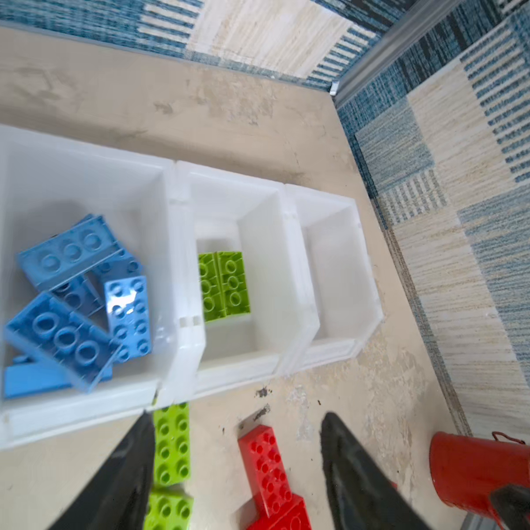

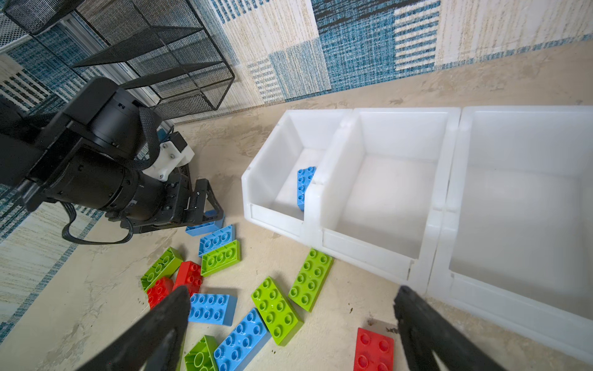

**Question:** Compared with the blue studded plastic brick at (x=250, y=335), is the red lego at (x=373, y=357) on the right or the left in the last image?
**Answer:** right

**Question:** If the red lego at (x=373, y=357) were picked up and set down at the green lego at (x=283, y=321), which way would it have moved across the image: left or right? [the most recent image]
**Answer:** left

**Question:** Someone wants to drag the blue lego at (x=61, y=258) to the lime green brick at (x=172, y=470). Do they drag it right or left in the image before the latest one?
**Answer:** right

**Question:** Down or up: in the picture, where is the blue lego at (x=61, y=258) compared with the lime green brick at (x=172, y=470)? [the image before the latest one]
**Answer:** up

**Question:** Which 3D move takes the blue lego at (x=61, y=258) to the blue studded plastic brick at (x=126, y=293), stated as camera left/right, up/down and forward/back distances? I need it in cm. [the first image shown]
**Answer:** right by 4.4, down by 2.6, forward by 1.2

